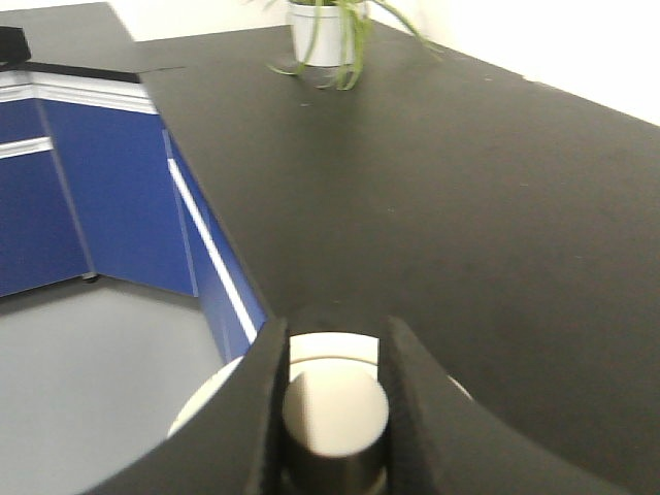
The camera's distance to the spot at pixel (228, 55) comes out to 130 cm.
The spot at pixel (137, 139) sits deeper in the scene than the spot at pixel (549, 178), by 52 cm.
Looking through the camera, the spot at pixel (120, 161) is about 129 cm away.
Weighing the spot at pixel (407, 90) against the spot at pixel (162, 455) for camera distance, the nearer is the spot at pixel (162, 455).
